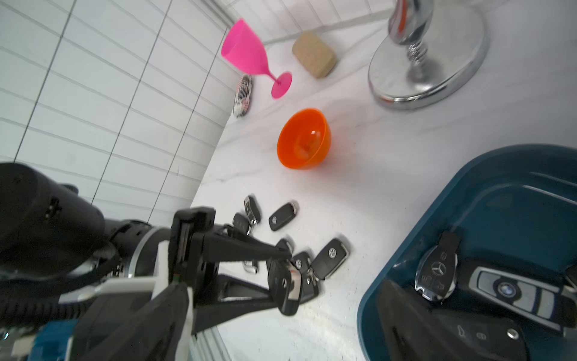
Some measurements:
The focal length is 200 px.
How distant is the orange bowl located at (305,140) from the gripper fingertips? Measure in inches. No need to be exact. 14 in.
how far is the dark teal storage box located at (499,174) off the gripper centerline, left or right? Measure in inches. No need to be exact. 9 in right.
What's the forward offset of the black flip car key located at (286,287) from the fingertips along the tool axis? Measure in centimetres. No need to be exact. 5 cm.
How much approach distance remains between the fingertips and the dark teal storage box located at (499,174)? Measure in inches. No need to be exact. 5 in.
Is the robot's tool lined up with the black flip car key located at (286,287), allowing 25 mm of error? Nope.
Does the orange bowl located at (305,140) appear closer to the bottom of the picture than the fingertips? Nope.
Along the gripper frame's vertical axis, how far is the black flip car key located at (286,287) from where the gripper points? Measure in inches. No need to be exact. 2 in down.
